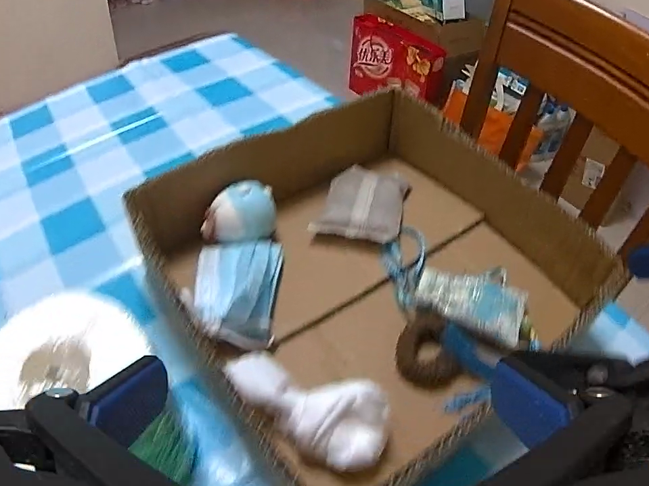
<question>Not the length, the width: how wide is the blue mask at (235, 274) (centimeters)? No need to be exact. Reply in plain English.</question>
<answer>Somewhere near 5 cm.</answer>
